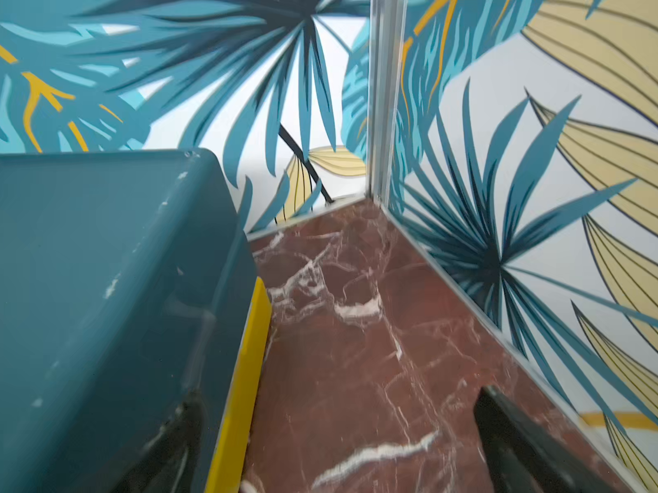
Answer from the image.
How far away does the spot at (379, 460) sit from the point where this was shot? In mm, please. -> About 269 millimeters from the camera.
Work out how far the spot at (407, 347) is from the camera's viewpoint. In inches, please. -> Depth: 13.3 inches.
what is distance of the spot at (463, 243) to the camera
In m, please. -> It's roughly 0.400 meters from the lens.
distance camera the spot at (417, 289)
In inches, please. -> Looks like 15.4 inches.
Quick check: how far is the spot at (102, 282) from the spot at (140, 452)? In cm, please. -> ~9.8 centimeters
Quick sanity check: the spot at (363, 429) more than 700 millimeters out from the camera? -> no
